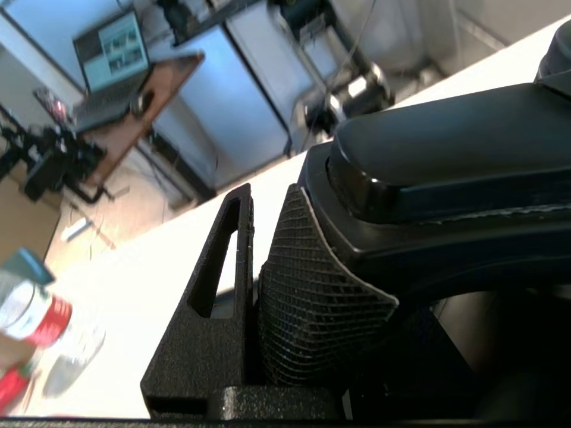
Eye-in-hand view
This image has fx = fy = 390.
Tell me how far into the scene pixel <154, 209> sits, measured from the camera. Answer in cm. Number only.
225
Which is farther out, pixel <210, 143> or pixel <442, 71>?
pixel <210, 143>
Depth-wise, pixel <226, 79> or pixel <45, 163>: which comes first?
pixel <45, 163>
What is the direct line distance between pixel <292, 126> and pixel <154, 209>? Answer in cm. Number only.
100
